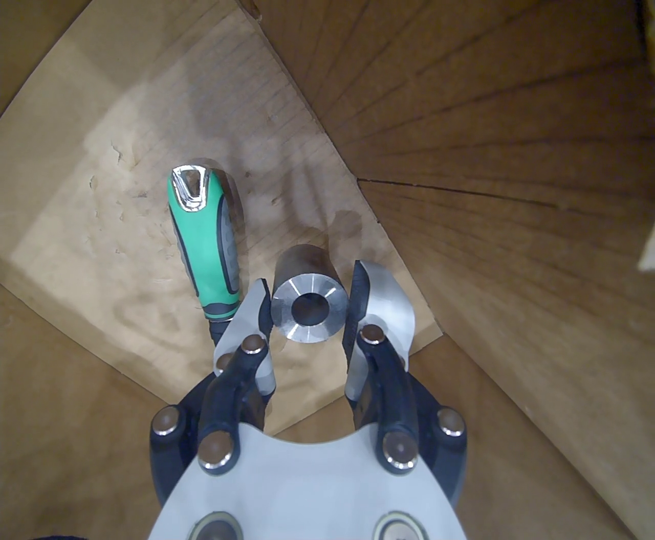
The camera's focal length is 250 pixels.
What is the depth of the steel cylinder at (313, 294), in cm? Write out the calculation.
Physical span ≈ 3.1 cm
Edge pixels: (272, 290), (347, 298)
Span in the image = √((347 − 272)² + (298 − 290)²) = 75 px
Depth = focal length × physical span / span in the image = 250 × 3.1 / 75 = 10.3 cm
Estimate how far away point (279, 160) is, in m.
0.139
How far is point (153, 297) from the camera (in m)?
0.164
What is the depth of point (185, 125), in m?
0.127
